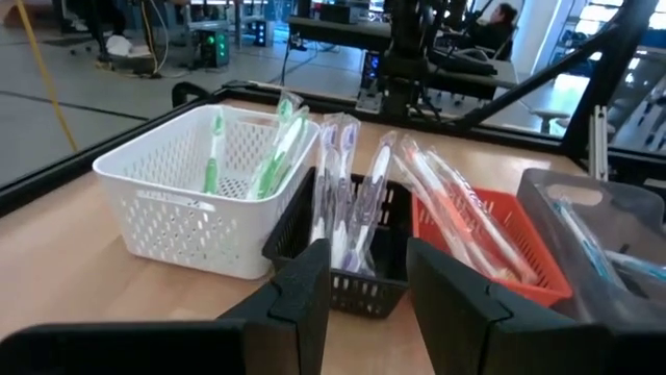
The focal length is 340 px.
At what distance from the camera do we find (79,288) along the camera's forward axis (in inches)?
9.94

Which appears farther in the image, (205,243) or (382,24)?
(382,24)

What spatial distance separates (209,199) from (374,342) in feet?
0.509

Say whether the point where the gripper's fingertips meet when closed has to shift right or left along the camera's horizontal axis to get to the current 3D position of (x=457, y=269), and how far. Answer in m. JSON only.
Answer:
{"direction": "right", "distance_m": 0.019}

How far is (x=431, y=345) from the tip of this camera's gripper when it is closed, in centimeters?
3.4

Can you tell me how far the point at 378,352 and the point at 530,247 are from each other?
165 millimetres

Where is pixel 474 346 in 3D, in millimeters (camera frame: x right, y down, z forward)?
(27, 30, 64)

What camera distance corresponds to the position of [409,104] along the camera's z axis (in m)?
0.692

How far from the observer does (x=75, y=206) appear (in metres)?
0.337

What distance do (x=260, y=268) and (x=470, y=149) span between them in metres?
0.500

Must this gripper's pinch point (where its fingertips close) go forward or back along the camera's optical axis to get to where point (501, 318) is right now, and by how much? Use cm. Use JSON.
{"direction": "back", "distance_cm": 5.0}

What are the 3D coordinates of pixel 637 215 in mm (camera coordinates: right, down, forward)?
(317, 25, 350)

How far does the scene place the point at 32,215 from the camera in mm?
317

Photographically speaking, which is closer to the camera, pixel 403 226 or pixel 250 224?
pixel 250 224

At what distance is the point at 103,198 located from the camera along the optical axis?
35.5 centimetres

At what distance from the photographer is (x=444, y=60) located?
0.974 m

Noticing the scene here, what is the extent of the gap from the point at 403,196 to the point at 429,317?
0.260 m

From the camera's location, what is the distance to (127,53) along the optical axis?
4.078 meters

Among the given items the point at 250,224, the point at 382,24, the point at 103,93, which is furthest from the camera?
the point at 103,93

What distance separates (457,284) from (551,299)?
21.0 cm

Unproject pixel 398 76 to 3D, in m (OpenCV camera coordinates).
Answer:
(0.122, -0.224, 0.661)

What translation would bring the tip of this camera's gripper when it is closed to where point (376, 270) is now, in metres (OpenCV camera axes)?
(0.027, 0.055, 0.203)

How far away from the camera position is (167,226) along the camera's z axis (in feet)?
0.839

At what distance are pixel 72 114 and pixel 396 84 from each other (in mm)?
3065

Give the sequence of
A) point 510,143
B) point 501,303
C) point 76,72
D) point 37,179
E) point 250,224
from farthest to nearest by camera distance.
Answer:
point 76,72 > point 510,143 > point 37,179 > point 250,224 > point 501,303

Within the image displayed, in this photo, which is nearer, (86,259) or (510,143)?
(86,259)

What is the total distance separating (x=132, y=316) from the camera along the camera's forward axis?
238mm
